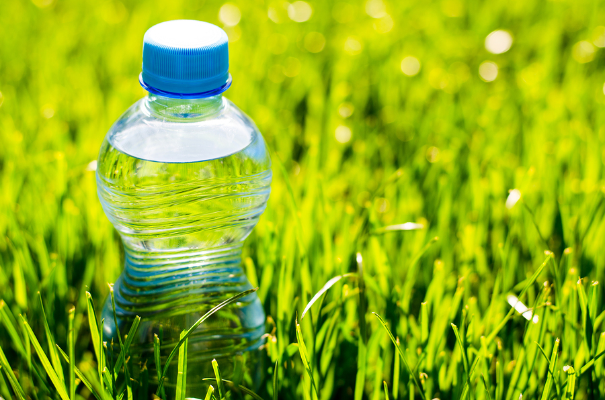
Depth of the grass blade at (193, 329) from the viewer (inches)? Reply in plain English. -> The grass blade at (193, 329) sits about 11.2 inches away.
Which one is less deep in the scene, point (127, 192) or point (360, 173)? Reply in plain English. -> It looks like point (127, 192) is nearer.
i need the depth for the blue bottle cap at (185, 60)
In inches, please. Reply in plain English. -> It's roughly 11.4 inches from the lens.
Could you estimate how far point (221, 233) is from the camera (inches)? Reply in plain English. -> Estimated at 13.0 inches.
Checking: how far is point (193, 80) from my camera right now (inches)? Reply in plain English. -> Close to 11.5 inches.
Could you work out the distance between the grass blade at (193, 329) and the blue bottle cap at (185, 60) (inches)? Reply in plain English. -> Looks like 3.6 inches.
